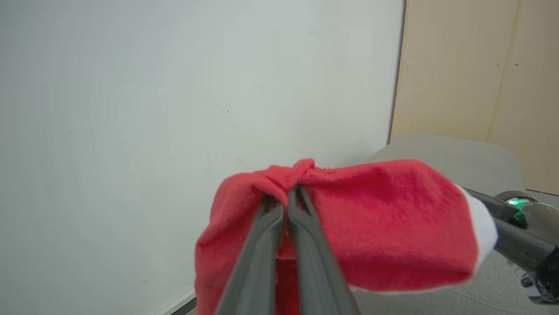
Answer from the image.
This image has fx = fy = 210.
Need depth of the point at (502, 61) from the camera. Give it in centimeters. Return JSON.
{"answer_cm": 100.3}
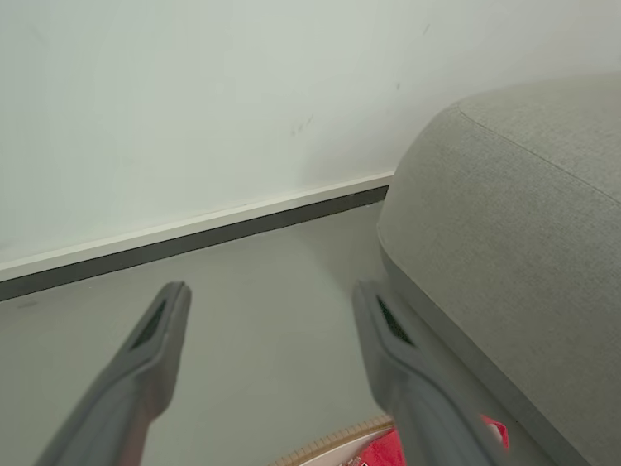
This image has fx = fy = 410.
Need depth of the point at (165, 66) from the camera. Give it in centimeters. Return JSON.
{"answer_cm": 51.5}
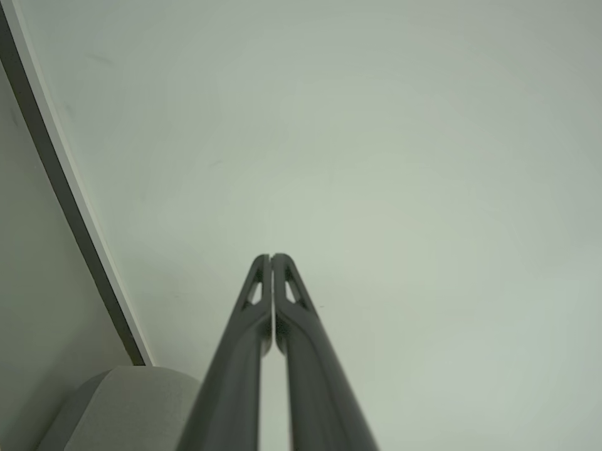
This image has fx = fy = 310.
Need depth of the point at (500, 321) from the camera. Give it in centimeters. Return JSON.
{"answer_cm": 86.2}
